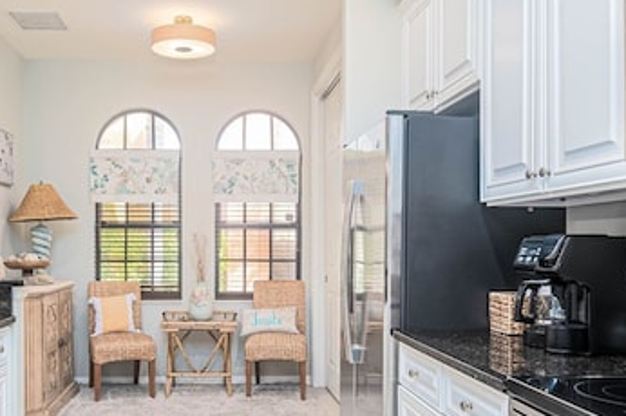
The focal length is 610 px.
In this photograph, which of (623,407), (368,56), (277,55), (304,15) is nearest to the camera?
(623,407)

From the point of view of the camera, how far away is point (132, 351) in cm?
457

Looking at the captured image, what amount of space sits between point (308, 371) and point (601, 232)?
3392 millimetres

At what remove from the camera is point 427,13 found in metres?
2.89

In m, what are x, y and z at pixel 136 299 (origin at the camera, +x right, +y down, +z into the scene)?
(-1.48, 0.77, 4.97)

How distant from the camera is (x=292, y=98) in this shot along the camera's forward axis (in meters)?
5.52

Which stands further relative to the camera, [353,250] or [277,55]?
[277,55]

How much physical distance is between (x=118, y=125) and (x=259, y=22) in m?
1.75

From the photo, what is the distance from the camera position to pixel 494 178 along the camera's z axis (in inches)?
90.9

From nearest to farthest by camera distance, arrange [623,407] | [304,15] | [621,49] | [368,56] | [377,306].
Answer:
[623,407], [621,49], [377,306], [368,56], [304,15]

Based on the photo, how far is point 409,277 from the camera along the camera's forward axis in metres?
2.42

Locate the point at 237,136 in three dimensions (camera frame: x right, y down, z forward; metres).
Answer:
(-0.69, -0.64, 5.48)

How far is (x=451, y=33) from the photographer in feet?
8.63

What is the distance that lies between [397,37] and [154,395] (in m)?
3.15

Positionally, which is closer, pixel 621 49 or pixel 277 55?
pixel 621 49

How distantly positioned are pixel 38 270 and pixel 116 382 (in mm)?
1200

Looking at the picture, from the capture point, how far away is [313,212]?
5.39 meters

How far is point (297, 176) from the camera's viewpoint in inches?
216

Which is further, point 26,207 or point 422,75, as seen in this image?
point 26,207

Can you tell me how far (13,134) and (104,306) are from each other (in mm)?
1621

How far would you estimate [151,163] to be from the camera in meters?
5.33

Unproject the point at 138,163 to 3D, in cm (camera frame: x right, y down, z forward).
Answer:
(-156, -39, 531)

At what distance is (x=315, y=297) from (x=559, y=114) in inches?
144
